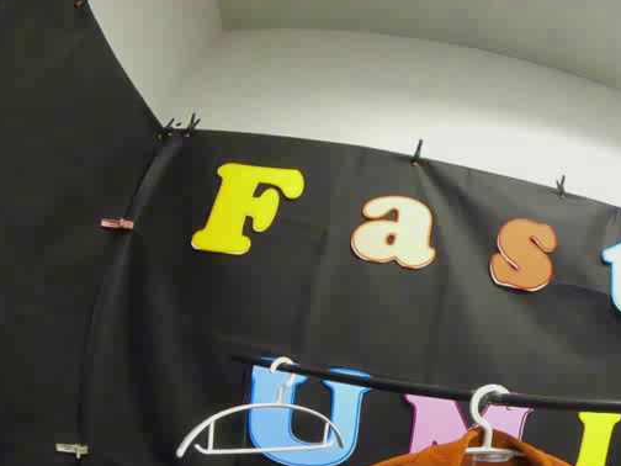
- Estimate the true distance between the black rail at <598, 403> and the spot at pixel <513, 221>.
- approx. 0.87 metres
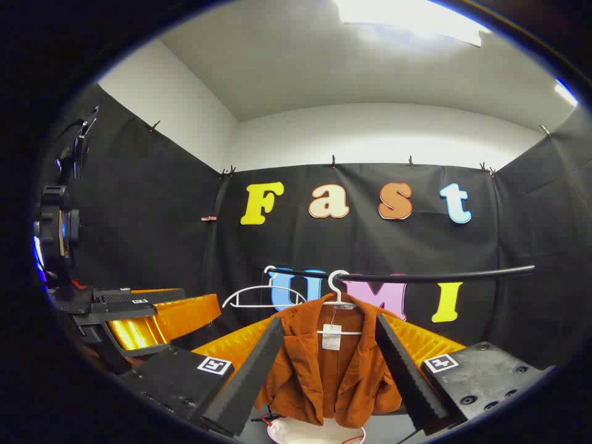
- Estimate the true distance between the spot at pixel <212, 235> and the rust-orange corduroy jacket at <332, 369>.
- approx. 1.15 metres
